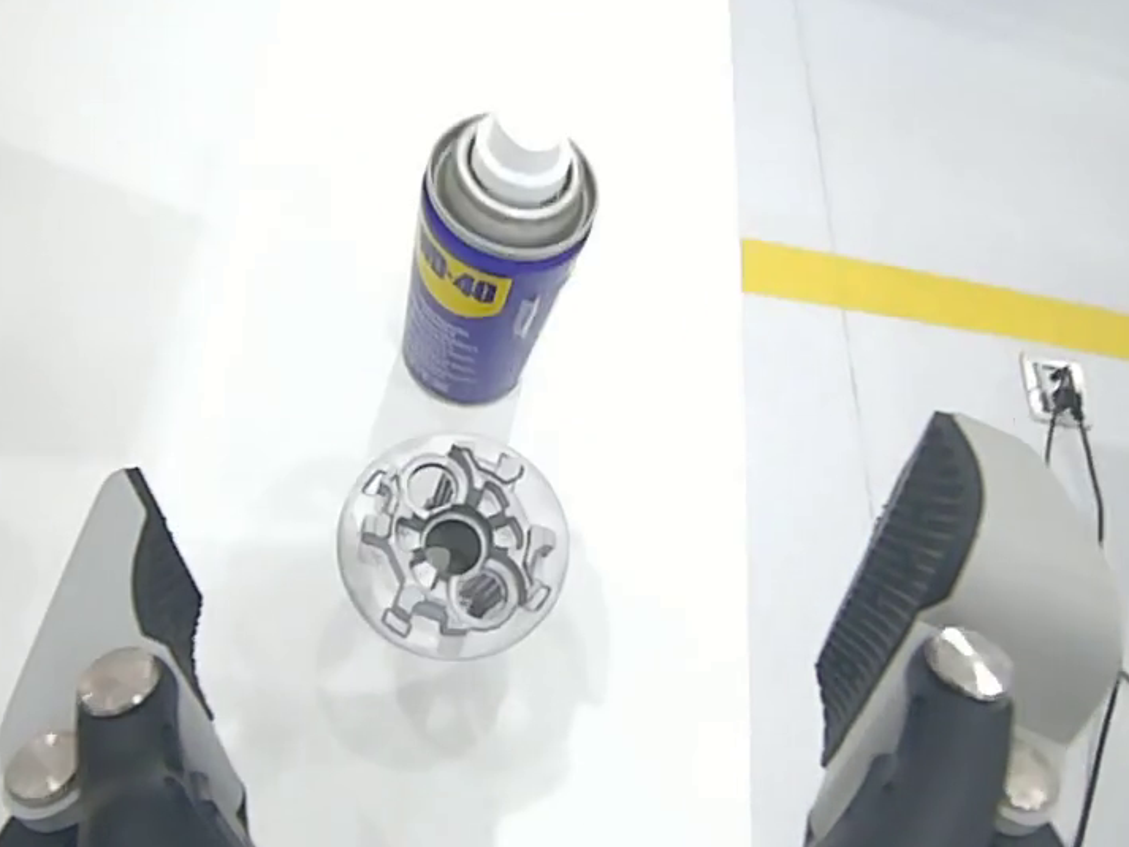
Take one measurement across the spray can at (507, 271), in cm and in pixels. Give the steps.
True size: about 4.0 cm
Edge pixels: (416, 242), (562, 289)
Apparent size = sqrt((562 - 416)^2 + (289 - 242)^2) = 153 px
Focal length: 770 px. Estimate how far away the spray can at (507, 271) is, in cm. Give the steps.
Depth = focal length * true size / apparent size = 770 * 4.0 / 153 = 20.1 cm
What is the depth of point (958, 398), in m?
1.090
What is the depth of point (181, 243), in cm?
26.5
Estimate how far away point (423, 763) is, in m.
0.222
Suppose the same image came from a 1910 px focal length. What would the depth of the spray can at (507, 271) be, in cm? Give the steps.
Depth = focal length * true size / apparent size = 1910 * 4.0 / 153 = 49.9 cm
